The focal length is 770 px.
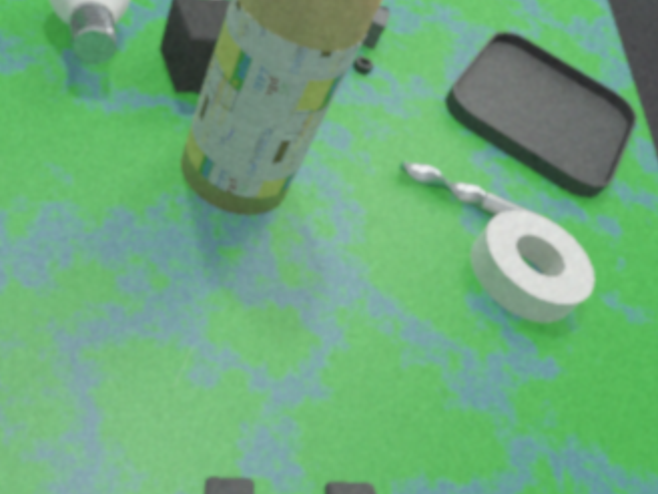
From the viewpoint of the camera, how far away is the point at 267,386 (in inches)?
14.18

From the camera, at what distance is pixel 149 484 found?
308 mm

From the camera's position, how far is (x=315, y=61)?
0.351m

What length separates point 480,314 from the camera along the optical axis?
0.445m

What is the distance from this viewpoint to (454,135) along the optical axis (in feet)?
1.798

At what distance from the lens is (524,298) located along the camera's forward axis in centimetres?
44.6

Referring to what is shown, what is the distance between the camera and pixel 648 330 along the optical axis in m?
0.491

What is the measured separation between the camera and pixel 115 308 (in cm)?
35.5
